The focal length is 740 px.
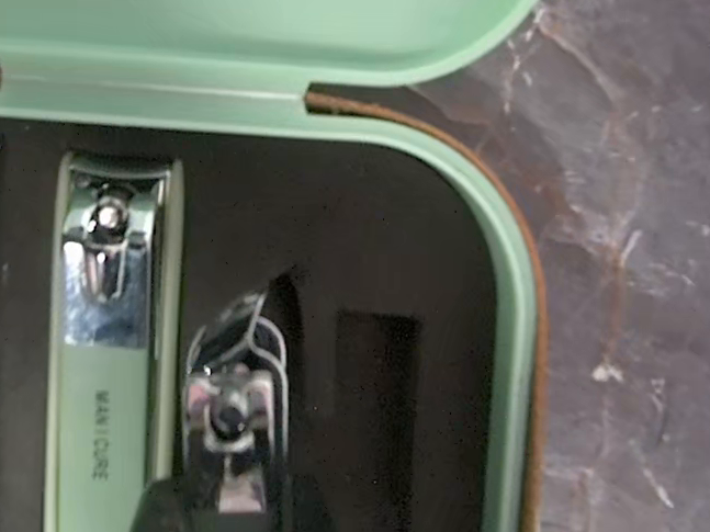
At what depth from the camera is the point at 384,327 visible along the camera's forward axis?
4.72 inches

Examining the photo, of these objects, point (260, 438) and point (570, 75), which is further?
point (570, 75)

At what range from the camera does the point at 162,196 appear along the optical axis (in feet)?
0.354

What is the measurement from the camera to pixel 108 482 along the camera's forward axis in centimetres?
11.7

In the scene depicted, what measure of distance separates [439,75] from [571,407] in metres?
0.056

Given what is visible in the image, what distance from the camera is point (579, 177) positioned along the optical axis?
0.411 feet

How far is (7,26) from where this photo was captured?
0.104 metres

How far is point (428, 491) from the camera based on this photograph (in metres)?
0.127

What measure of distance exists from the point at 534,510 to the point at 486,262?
0.038 meters

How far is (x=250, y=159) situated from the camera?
0.111 metres

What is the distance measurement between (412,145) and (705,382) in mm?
62

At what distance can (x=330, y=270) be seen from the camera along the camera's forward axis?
0.117 meters

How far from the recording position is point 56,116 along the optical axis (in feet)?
0.332

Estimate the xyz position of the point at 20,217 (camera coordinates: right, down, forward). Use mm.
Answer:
(-51, -7, 107)

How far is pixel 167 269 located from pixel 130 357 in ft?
0.044

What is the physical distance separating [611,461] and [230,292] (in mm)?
68

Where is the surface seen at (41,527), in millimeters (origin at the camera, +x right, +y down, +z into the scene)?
(-50, 38, 119)

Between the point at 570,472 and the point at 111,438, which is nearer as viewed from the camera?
the point at 111,438

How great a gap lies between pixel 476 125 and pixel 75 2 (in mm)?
66

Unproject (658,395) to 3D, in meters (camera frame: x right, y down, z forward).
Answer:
(0.048, 0.018, 0.135)
